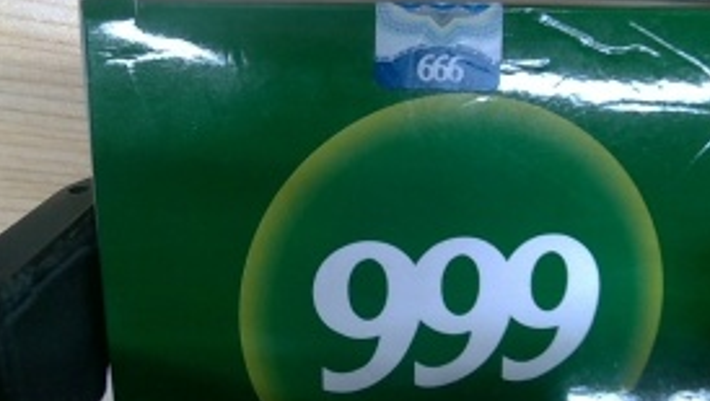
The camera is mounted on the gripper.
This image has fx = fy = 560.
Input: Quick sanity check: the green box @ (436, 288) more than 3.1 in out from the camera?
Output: no
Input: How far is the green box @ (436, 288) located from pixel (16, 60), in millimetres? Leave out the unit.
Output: 121
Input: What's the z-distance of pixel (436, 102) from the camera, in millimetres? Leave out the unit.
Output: 59
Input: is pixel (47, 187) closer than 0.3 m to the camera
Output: yes
